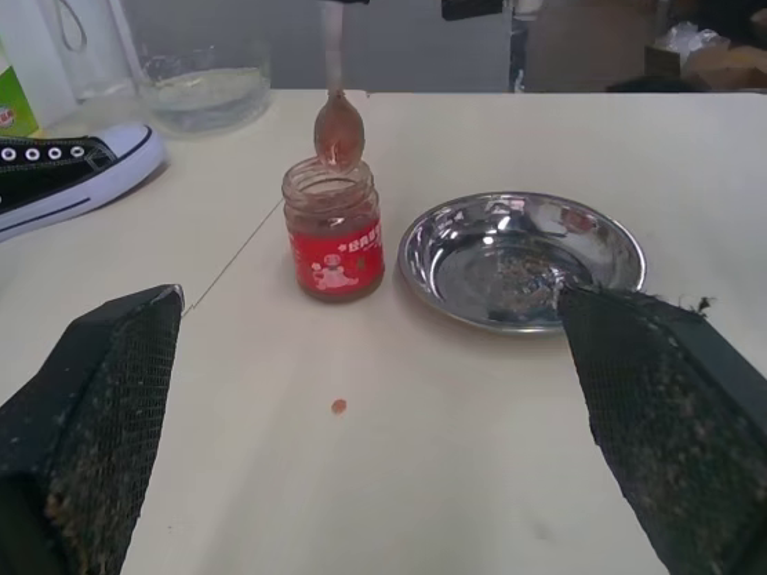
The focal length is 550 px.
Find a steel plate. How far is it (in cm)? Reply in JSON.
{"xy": [520, 255], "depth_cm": 35.5}
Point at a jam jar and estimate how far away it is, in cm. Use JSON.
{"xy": [331, 247], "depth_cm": 31.8}
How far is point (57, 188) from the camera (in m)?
0.467
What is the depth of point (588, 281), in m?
0.324
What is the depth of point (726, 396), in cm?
6.1
